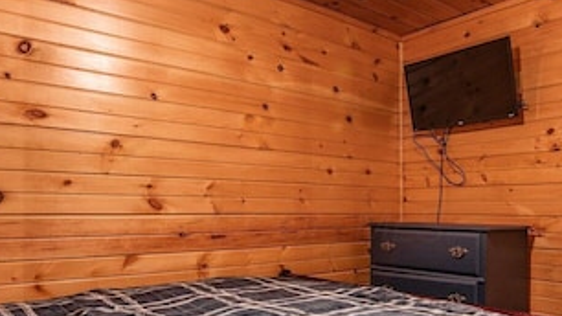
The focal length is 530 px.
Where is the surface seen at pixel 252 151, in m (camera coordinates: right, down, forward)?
(-0.14, -0.02, 2.85)

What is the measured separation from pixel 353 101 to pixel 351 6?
0.55m

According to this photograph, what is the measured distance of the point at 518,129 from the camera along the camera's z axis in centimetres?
289

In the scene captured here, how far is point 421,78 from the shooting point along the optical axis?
128 inches

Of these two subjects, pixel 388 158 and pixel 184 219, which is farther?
pixel 388 158

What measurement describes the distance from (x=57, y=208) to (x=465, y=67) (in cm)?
222

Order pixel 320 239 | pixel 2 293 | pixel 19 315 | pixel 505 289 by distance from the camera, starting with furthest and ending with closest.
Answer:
pixel 320 239 > pixel 505 289 > pixel 2 293 > pixel 19 315

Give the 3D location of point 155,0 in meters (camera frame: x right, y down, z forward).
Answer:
(-0.56, -0.70, 2.60)

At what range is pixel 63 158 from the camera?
7.49ft

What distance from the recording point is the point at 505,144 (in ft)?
9.62

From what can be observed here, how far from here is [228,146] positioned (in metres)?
2.76

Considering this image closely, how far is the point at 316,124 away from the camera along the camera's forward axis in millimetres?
3132

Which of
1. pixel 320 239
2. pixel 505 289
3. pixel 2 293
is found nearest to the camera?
pixel 2 293

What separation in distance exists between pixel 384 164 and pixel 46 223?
6.71 ft

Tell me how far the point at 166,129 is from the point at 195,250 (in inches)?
23.1

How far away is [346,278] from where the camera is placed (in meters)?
3.19

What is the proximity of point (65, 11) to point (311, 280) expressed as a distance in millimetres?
1522

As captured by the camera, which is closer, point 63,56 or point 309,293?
point 309,293

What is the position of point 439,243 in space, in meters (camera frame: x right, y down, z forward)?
(0.80, 0.43, 2.58)

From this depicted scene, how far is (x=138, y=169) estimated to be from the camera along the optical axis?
247 cm

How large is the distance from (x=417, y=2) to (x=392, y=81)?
1.92 ft

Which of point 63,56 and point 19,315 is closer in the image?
point 19,315

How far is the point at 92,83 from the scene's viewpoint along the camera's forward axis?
7.82 feet
